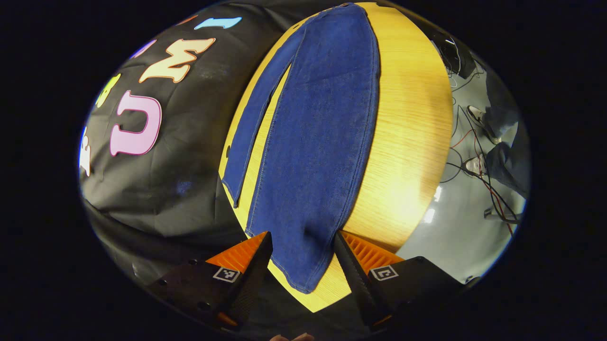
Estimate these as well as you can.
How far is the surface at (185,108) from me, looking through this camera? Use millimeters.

406 millimeters from the camera.

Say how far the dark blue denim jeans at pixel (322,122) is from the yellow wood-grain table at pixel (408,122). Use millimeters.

Around 97 millimeters, point to point.

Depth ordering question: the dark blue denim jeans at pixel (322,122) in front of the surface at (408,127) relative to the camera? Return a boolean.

False

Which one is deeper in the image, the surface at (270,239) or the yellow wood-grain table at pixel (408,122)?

I'd go with the surface at (270,239).

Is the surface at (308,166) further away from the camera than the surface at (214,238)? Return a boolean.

False

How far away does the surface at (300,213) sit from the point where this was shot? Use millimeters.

It's roughly 180 millimeters from the lens.

